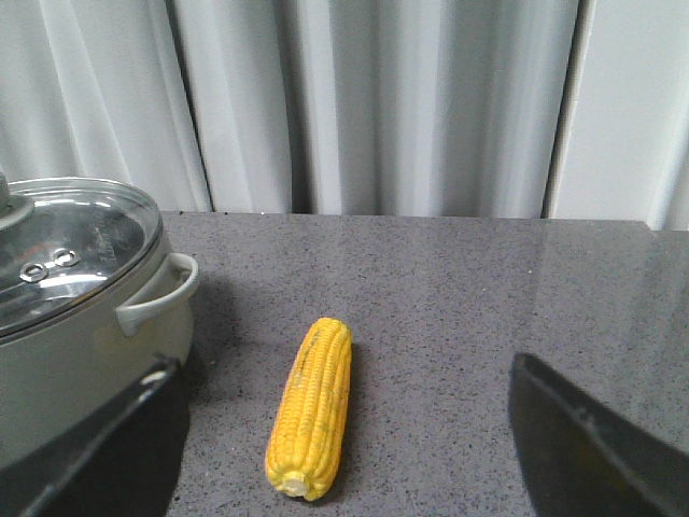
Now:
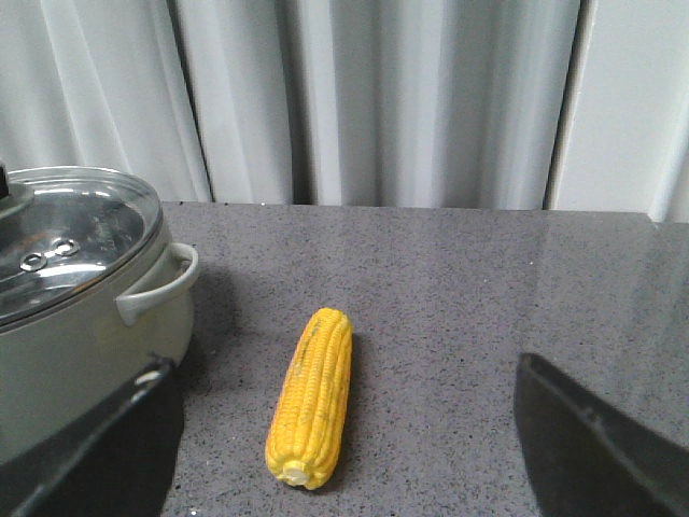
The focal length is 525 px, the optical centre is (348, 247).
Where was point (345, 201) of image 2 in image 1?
[344, 210]
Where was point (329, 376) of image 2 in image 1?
[329, 386]
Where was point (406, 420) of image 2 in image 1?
[406, 430]
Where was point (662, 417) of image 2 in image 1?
[662, 426]
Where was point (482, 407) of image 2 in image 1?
[482, 417]
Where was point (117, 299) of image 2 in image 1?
[117, 310]
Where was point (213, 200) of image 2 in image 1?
[213, 210]
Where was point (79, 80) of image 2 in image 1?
[80, 91]
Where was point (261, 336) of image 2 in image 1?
[260, 346]
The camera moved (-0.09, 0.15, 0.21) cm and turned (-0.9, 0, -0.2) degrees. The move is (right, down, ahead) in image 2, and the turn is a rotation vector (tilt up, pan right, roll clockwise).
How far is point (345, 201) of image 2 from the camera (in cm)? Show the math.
In image 1: (344, 210)
Lens distortion: small
Corrected for the turn = (344, 210) rotated by (0.9, 0, 0.2) degrees = (344, 202)
Disparity in x = 344 - 345 = -1 px, too small to triangulate
Depth ≈ 73.4 cm
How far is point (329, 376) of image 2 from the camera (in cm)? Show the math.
In image 1: (329, 386)
Lens distortion: small
Corrected for the turn = (329, 386) rotated by (0.9, 0, 0.2) degrees = (329, 377)
Disparity in y = 377 - 376 = 1 px, too small to triangulate
Depth ≈ 39.2 cm
